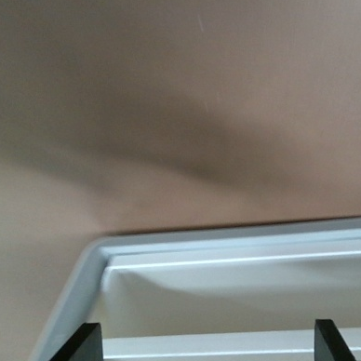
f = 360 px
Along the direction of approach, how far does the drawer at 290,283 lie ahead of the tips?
About 84mm, forward only.
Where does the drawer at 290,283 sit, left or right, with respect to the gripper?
Right, I think.
